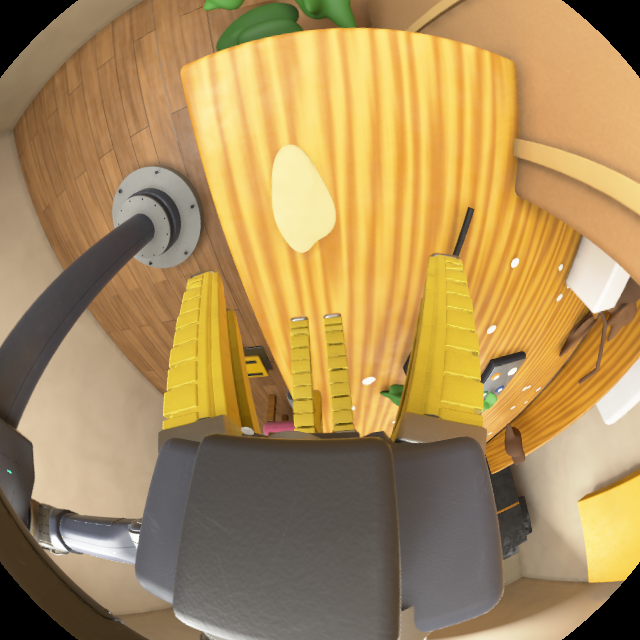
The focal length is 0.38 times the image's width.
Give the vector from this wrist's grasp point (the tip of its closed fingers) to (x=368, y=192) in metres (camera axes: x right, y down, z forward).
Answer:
(0.060, -0.143, 0.130)

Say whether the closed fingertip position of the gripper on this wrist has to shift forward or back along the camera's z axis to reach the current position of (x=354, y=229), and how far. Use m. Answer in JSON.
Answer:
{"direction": "forward", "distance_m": 0.166}

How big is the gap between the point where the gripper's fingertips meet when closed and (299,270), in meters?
0.217

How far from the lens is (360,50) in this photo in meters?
0.146

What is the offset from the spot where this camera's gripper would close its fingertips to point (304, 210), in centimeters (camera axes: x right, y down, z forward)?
(-2.2, -11.9, 13.9)

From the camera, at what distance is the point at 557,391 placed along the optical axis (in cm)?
68.3

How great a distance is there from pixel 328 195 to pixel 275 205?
6.8 cm

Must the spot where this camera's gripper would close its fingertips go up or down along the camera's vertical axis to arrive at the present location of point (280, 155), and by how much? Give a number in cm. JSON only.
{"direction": "up", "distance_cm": 17.4}

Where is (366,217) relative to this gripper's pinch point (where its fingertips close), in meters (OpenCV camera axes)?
(0.060, -0.117, 0.154)

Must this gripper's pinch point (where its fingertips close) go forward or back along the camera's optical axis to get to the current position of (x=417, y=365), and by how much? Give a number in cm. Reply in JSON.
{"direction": "back", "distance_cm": 7.4}

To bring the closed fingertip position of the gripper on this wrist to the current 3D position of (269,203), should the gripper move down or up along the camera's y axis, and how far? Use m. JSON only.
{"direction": "up", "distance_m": 0.130}

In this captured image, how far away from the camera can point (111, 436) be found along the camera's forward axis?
1252 mm

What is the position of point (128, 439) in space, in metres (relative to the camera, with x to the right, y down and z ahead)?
(-1.632, 1.018, 1.425)

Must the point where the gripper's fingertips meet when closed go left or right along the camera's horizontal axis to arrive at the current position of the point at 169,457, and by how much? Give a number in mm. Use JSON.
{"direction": "left", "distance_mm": 43}

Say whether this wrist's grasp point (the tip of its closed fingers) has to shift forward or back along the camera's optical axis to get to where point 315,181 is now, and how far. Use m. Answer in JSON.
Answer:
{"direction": "forward", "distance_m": 0.117}

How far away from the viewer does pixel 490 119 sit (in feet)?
0.610

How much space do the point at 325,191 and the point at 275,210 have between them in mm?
68

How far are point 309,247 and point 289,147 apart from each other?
138 mm

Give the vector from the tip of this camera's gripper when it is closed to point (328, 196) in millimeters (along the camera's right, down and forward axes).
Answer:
(8, -136, 132)

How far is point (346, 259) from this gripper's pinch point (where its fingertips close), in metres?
0.212
